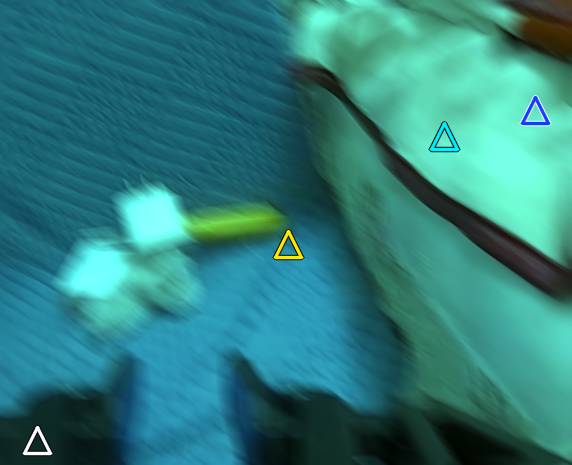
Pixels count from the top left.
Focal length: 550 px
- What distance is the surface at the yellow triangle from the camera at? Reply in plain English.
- Roughly 43.0 cm.
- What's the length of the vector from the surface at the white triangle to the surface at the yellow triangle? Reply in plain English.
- About 36.3 cm, straight-line.
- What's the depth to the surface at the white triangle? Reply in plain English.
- About 7.0 cm.
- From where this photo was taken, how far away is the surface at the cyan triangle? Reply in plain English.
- 25.9 cm from the camera.
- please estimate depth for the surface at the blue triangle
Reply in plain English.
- 21.6 cm, roughly.
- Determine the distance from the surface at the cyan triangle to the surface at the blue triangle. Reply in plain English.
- It's about 5.3 cm.
